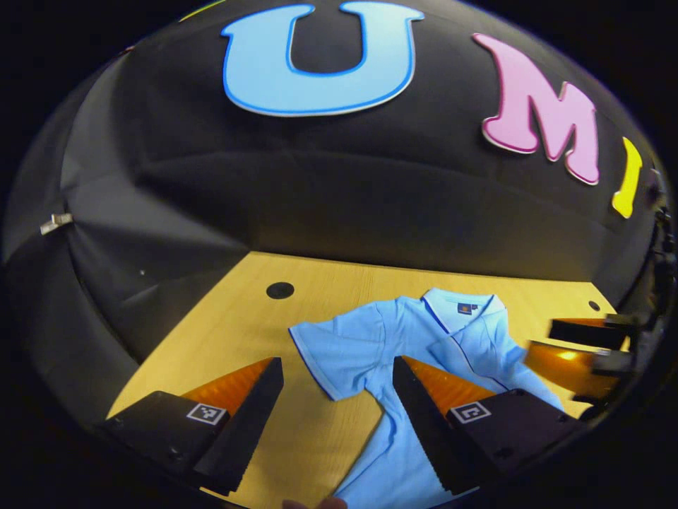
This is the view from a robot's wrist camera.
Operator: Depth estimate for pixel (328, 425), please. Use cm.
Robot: Its depth is about 18.9 centimeters.
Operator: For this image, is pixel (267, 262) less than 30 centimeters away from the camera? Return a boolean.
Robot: False
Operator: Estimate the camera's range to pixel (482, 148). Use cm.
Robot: Somewhere near 26.3 centimeters.
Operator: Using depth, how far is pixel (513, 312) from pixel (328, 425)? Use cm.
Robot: approx 40.8 centimeters
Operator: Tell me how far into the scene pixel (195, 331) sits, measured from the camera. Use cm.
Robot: 30.6 centimeters.
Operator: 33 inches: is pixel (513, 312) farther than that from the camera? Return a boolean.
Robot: False
